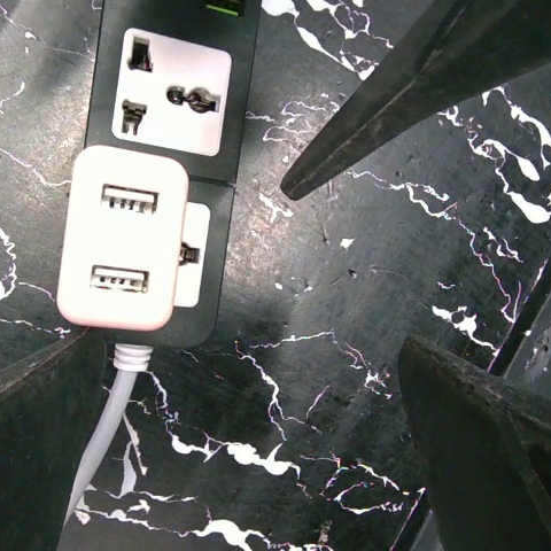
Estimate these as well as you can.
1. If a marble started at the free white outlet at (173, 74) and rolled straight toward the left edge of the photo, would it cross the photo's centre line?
No
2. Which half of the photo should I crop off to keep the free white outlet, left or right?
Right
